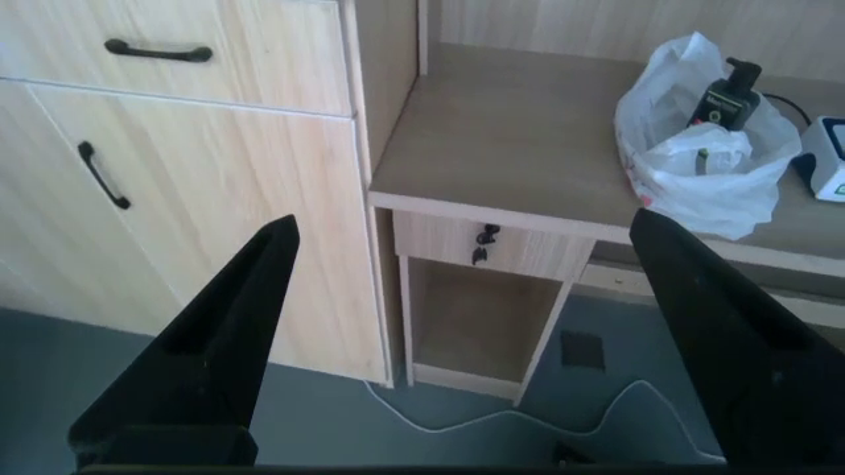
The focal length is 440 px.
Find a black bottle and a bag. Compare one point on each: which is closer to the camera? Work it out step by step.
Black bottle: pixel (729, 103), depth ≈ 54.8 cm
Bag: pixel (717, 199), depth ≈ 48.0 cm
Compare the depths: 48.0 < 54.8
Closer to the camera: bag
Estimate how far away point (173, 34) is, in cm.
44.2
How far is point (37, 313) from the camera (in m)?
1.085
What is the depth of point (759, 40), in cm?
69.8
